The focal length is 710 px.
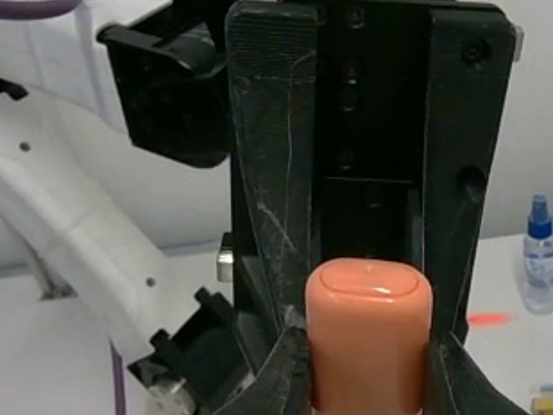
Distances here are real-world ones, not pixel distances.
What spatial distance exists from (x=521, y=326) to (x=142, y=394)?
0.37 metres

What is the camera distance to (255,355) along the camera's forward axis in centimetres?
21.1

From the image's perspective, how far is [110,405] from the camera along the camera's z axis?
0.69 metres

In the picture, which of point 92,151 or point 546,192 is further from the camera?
point 92,151

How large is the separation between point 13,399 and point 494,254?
51.6 cm

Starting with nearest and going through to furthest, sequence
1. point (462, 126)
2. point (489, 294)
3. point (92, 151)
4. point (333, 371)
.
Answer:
point (333, 371) → point (462, 126) → point (489, 294) → point (92, 151)

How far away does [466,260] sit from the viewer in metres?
0.17

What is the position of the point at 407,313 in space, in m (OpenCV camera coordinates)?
(0.023, 0.019, 0.124)

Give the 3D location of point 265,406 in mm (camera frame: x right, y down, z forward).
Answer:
(-1, 29, 101)

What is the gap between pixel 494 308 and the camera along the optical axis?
0.67m

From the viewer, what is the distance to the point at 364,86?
0.19 m

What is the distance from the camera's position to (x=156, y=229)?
0.93m

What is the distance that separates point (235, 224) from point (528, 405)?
1.495 feet

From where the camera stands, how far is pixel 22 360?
2.572ft

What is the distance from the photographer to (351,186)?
0.20m

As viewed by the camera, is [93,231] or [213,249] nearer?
[93,231]

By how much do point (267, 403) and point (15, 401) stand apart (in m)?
0.70

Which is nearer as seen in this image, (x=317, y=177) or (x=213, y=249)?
(x=317, y=177)

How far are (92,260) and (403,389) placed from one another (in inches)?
15.15

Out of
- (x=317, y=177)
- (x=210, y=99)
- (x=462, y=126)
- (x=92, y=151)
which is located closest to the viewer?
(x=462, y=126)

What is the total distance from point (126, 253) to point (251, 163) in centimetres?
33.6

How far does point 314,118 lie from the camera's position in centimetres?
17.7

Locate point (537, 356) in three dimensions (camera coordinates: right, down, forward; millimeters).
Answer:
(236, 136, 607)
